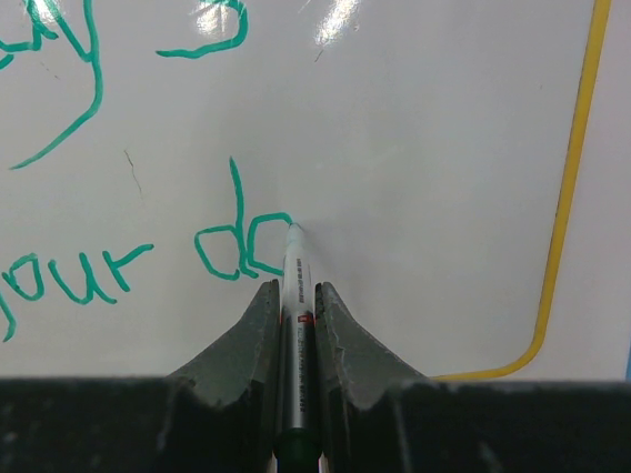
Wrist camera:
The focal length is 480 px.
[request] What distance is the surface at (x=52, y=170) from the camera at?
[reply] 19.7 centimeters.
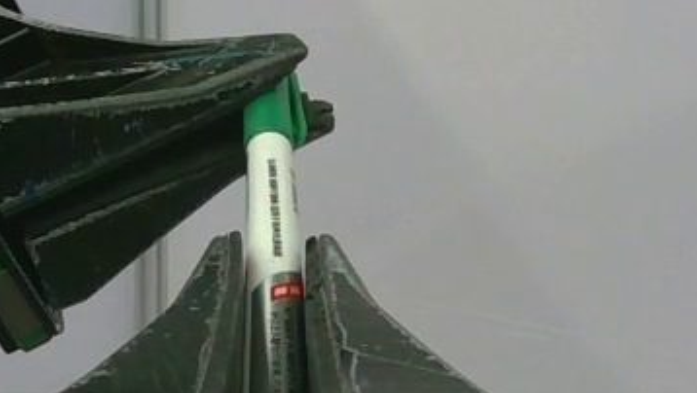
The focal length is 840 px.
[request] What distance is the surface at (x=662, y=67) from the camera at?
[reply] 72.9 centimeters.
